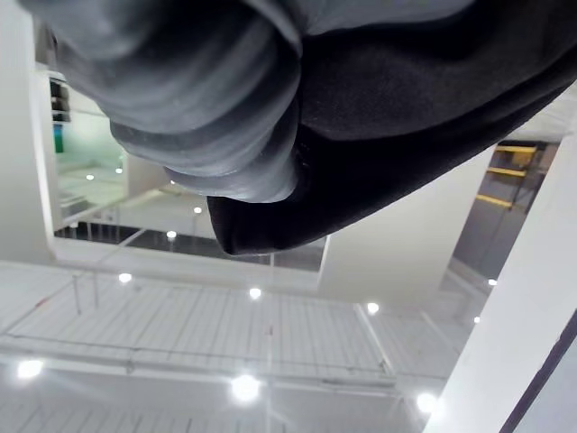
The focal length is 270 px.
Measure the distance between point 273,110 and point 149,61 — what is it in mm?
26

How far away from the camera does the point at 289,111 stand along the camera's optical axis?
2.88 inches

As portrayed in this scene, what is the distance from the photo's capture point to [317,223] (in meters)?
0.103

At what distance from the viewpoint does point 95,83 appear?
48 millimetres

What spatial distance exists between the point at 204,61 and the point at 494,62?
0.278 ft

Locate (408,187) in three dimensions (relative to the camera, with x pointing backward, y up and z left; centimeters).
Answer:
(-9.7, 1.4, -4.5)

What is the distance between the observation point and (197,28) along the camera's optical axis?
45mm

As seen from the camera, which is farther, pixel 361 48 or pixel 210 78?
pixel 361 48

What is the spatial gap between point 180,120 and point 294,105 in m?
0.032

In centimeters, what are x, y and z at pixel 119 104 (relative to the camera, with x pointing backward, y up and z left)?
(-5.1, 2.3, 3.0)

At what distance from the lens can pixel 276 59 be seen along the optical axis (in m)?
0.057

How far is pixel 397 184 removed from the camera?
0.096 m

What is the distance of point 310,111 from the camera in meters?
0.083

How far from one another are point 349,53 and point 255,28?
3.7 centimetres

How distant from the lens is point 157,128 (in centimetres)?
5.7

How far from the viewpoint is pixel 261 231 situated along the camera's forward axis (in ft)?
0.356

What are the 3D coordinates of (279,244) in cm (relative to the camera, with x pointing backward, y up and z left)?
(-11.3, -0.7, 0.0)

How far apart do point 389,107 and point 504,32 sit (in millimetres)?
38

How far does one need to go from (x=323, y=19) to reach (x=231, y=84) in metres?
0.029

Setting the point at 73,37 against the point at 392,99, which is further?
the point at 392,99

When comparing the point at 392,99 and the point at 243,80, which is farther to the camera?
the point at 392,99
